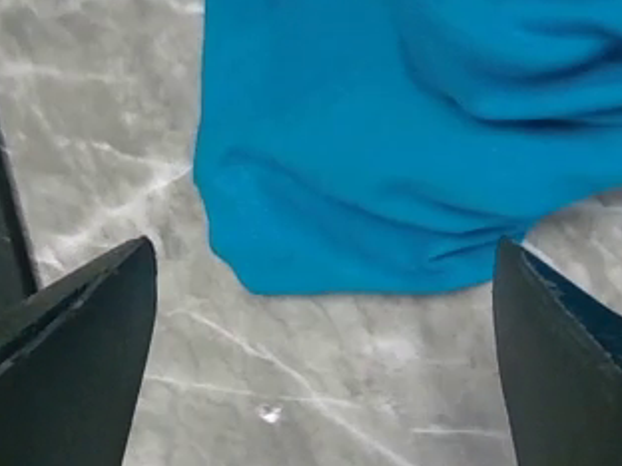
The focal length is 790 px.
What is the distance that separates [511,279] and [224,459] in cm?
17.5

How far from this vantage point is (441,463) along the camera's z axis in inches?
10.18

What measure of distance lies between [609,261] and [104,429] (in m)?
0.170

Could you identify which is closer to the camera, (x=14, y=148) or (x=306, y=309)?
(x=306, y=309)

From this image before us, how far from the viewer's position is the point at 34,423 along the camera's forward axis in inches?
3.82

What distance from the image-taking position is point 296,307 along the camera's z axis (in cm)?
26.7

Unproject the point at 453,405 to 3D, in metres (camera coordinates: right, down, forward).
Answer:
(0.046, 0.055, 0.256)

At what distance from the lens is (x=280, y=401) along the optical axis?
10.70 inches

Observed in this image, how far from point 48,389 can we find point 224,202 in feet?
0.514

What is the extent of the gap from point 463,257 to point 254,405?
89mm

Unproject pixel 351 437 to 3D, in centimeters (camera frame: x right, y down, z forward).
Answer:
(1.4, 6.7, 26.6)

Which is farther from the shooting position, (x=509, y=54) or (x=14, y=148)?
(x=14, y=148)

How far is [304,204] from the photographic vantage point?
24.8 centimetres

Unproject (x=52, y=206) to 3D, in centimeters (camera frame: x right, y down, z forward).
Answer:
(-9.3, -1.0, 28.9)

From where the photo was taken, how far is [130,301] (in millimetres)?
134

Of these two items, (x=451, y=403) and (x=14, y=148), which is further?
(x=14, y=148)

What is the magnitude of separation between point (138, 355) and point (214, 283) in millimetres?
134

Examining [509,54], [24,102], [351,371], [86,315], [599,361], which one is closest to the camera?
[599,361]

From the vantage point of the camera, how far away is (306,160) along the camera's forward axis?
23.4cm

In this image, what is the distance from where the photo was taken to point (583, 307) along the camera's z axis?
108 mm

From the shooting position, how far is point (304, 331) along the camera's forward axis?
26.7cm

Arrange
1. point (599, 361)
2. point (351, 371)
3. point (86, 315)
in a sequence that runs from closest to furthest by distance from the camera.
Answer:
point (599, 361) < point (86, 315) < point (351, 371)

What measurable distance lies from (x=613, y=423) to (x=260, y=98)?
0.185m
